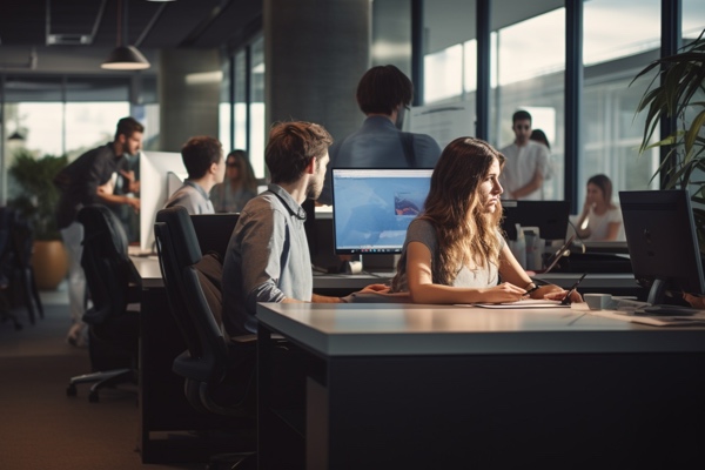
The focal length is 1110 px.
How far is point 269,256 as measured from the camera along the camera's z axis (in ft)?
12.2

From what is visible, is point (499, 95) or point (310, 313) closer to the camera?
point (310, 313)

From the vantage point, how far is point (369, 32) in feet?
30.0

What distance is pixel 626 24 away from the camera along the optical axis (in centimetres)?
737

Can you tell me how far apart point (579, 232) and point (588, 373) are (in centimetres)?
406

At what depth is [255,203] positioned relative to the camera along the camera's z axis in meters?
3.86

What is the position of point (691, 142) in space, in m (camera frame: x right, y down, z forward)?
(1.20, -0.33, 3.92)

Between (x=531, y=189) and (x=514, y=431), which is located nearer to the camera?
(x=514, y=431)

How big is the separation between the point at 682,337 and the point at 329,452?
832mm

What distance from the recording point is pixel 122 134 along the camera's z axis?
28.5 ft

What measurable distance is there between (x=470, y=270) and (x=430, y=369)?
1.44 meters

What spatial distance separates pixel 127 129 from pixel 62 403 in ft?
9.35

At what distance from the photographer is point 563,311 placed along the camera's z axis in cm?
301

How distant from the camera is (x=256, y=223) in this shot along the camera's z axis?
380 cm

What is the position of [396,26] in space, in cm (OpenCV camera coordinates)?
(42, -199, 1058)

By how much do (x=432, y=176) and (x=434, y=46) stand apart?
20.9 ft

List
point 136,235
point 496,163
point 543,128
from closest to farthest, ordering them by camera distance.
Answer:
point 496,163
point 543,128
point 136,235

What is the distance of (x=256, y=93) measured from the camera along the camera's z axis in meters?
16.1

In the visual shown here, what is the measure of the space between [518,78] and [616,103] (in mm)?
954

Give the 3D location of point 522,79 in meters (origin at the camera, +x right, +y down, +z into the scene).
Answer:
(1.36, -1.25, 8.90)

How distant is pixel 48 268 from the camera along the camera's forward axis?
15586 millimetres

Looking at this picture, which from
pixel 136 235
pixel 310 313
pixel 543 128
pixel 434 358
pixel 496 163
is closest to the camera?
pixel 434 358

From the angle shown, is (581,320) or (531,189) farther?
(531,189)
